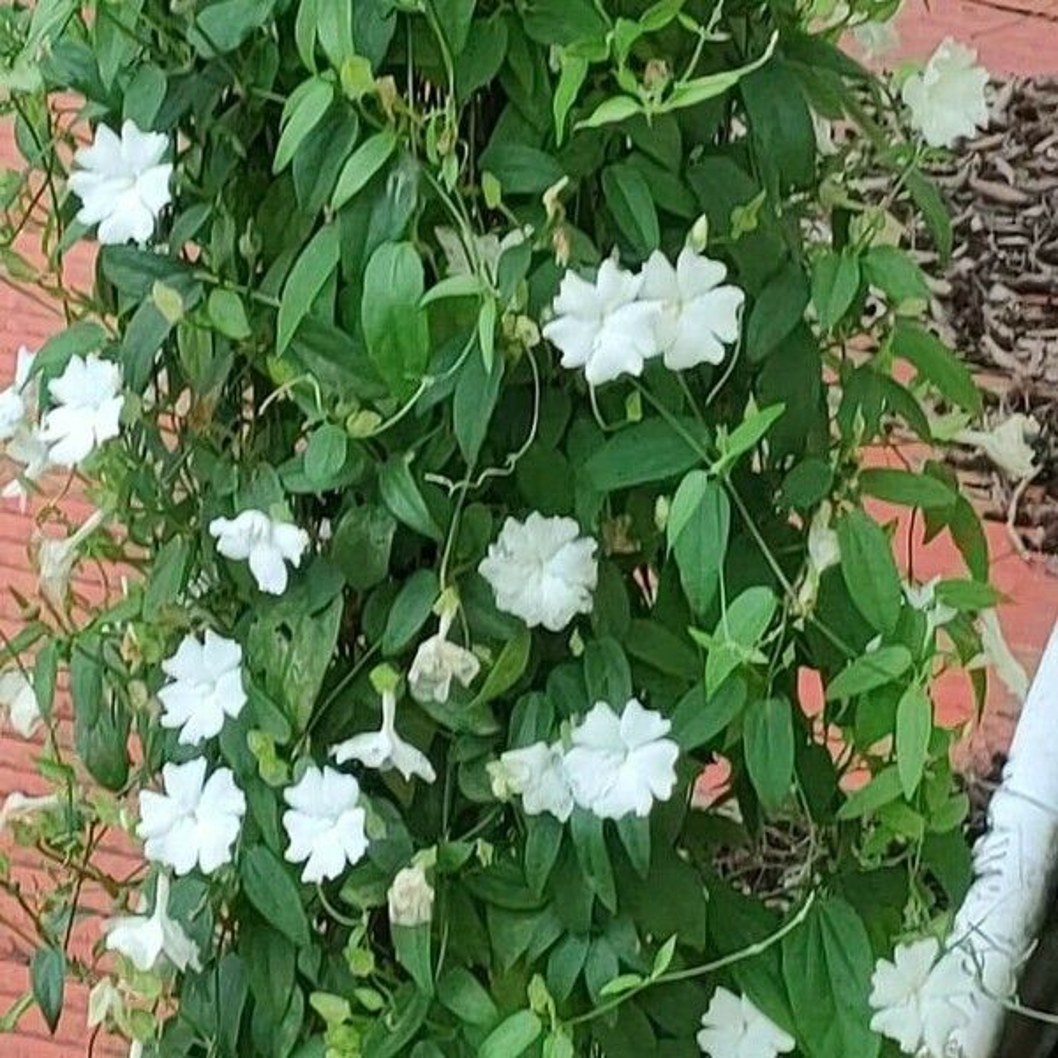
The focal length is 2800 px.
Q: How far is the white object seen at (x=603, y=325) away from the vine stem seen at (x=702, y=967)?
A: about 0.280 metres
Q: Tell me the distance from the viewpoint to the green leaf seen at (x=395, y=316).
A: about 1.044 metres
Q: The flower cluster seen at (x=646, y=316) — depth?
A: about 1.029 metres
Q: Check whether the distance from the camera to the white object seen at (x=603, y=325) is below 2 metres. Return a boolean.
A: true
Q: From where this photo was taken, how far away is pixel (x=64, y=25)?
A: about 1.108 metres
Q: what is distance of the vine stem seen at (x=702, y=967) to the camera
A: about 1.141 metres
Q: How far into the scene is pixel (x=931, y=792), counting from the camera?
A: about 1.138 metres
